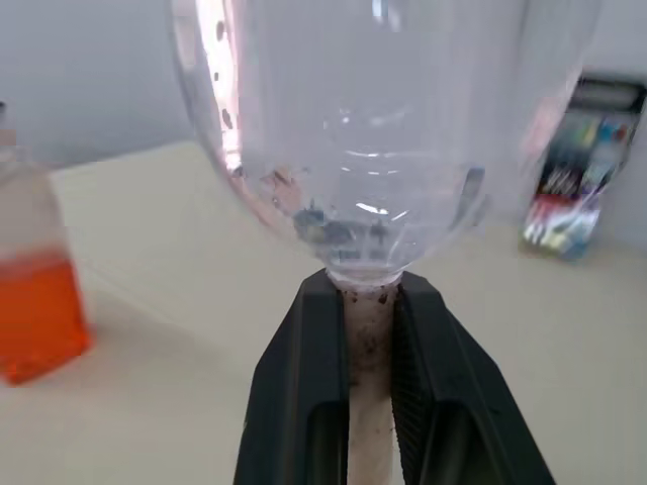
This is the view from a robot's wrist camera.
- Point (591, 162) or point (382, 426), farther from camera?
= point (591, 162)
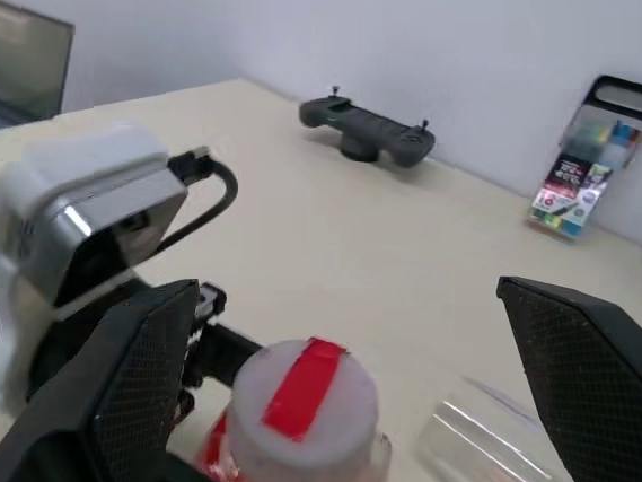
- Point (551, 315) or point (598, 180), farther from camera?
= point (598, 180)
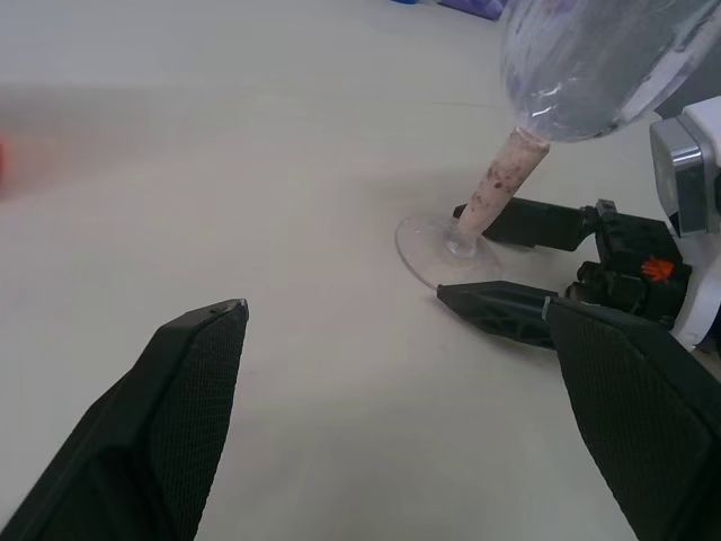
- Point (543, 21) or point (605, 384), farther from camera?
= point (543, 21)
